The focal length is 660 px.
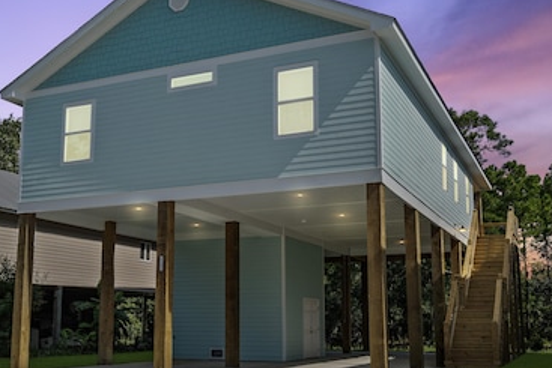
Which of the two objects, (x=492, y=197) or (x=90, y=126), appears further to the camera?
(x=492, y=197)

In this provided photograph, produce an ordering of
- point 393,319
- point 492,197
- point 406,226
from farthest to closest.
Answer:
point 492,197, point 393,319, point 406,226

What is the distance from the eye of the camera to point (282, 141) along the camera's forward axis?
45.1ft

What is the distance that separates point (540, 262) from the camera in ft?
114

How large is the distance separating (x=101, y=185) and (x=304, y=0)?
6.27 meters

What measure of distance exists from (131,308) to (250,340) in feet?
29.9

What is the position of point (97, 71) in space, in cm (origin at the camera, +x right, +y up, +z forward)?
(-440, 276, 1627)

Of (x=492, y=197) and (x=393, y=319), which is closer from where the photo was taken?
(x=393, y=319)

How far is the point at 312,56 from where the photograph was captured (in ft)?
45.6

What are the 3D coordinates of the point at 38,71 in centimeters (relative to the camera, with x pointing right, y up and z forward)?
(-594, 282, 1651)

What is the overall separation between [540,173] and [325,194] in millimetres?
33080

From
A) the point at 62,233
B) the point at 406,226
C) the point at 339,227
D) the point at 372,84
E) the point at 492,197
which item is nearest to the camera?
the point at 372,84

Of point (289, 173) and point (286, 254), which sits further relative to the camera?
point (286, 254)

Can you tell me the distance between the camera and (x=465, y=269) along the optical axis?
2045 cm

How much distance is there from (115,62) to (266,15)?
4.06m

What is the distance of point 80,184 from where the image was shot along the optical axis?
51.9 feet

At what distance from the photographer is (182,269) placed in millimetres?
21975

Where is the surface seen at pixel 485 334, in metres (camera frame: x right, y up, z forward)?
(5.50, -3.96, 17.50)

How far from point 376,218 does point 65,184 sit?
7.83m

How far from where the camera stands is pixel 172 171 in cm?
1483

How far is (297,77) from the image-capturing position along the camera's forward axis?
550 inches

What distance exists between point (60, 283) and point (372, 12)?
20.0 meters

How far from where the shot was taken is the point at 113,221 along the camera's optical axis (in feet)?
59.5
